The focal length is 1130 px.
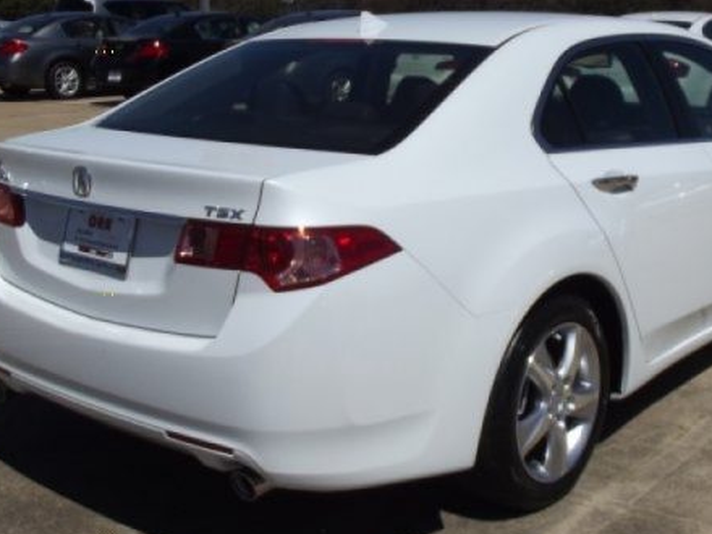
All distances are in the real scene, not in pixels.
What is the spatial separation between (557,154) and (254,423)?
1343 millimetres

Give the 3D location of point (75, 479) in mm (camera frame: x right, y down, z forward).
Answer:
(-960, 727, 3979)

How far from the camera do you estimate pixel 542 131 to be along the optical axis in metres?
3.63

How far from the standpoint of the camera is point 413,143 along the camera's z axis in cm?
328

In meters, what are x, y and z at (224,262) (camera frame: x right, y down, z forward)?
(-0.35, -0.01, 3.01)

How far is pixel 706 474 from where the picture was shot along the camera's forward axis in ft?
12.7

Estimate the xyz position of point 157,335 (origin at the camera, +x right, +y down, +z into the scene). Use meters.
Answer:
(-0.54, 0.19, 3.17)

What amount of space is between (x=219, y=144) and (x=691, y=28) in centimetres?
902

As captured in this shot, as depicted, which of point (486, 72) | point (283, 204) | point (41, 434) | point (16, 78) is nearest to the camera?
point (283, 204)

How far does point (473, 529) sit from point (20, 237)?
5.60 ft

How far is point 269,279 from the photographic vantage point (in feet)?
9.67

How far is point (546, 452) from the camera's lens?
3.66 metres

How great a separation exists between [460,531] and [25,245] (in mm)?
1638

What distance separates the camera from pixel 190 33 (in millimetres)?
17922

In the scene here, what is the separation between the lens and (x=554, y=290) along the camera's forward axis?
3.50 metres

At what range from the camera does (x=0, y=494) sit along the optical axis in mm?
3871

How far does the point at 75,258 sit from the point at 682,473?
215cm

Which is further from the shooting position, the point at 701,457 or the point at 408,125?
the point at 701,457

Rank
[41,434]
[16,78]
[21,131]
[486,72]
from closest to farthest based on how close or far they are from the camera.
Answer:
[486,72] → [41,434] → [21,131] → [16,78]

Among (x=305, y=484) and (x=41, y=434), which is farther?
(x=41, y=434)

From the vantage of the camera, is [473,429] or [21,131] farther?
[21,131]

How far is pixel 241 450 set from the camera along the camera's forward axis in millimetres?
3043

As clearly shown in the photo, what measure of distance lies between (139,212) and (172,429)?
24.0 inches
